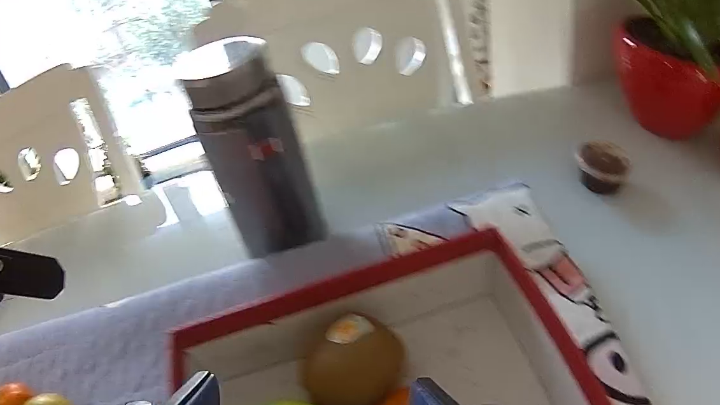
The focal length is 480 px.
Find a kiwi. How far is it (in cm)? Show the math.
Location: (353, 368)
Edges: (322, 332), (382, 399)
Apparent size = sqrt((382 - 322)^2 + (399 - 332)^2) = 90 px
True size: about 5.3 cm
Depth = focal length * true size / apparent size = 480 * 5.3 / 90 = 28.3 cm
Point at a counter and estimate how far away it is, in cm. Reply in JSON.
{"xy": [684, 260], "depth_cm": 32.3}
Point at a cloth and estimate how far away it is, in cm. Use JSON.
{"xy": [72, 348], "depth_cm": 37.5}
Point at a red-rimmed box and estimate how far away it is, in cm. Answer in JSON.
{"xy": [537, 311], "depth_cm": 25.3}
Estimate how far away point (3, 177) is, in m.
0.620
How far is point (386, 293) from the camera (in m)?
0.304
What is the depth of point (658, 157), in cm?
40.9
